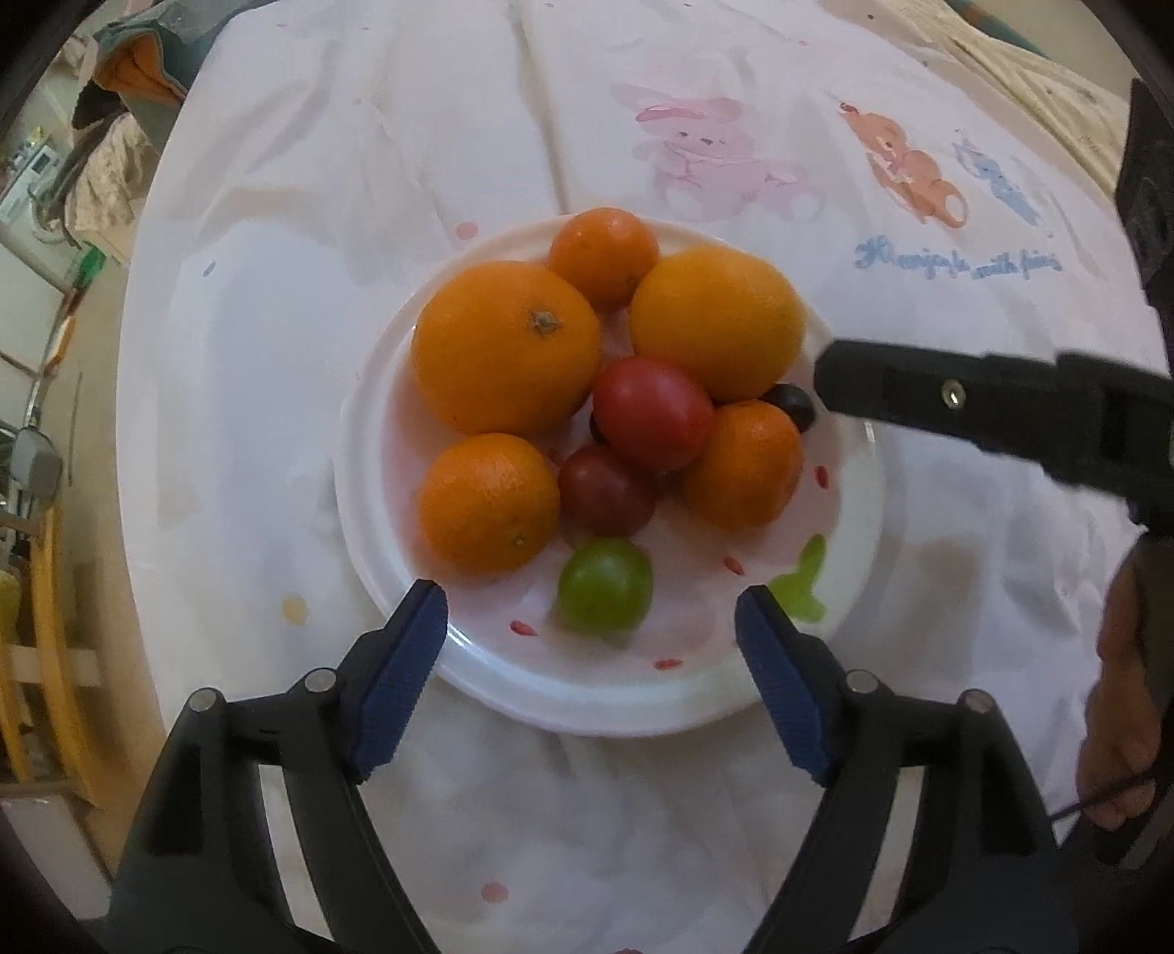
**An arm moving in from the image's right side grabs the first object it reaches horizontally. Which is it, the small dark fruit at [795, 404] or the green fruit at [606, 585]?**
The small dark fruit.

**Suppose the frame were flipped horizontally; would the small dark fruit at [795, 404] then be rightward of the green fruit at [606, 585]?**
No.

